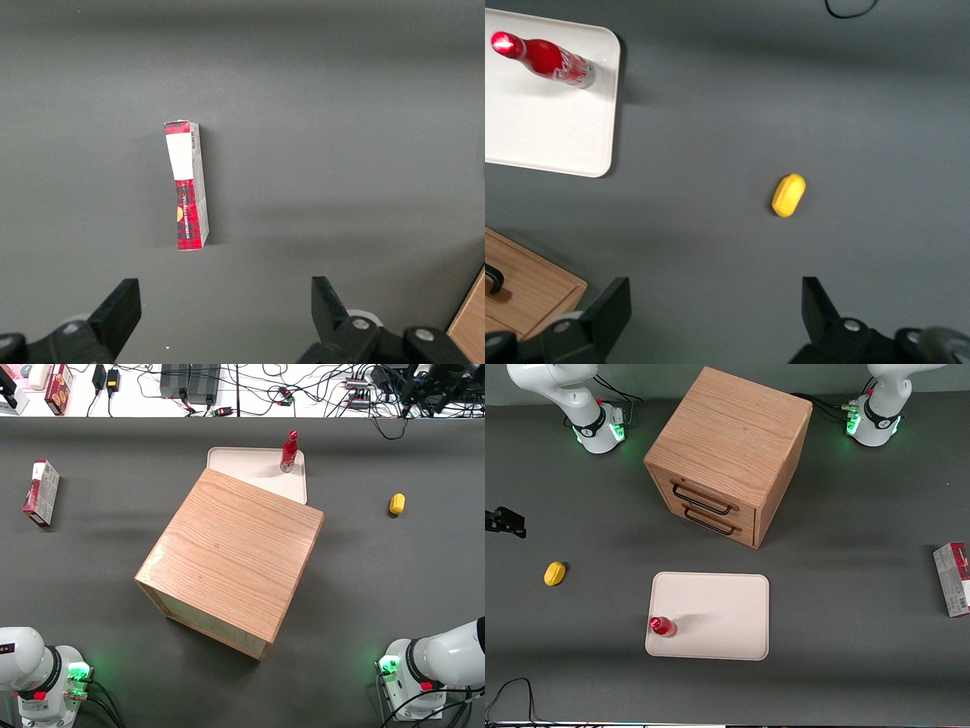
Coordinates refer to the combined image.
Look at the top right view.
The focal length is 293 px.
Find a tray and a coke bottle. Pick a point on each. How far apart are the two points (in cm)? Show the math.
Tray: at (576, 145), depth: about 53.8 cm
Coke bottle: at (544, 56), depth: about 38.9 cm
Gap in the image plane: about 10.7 cm
Depth gap = 53.8 - 38.9 = 14.9 cm
Straight-line distance = sqrt(gap in the image plane^2 + depth gap^2) = sqrt(10.7^2 + 14.9^2) = 18.3 cm
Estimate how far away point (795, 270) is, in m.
0.589
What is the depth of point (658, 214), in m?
0.564
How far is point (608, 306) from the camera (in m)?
0.116
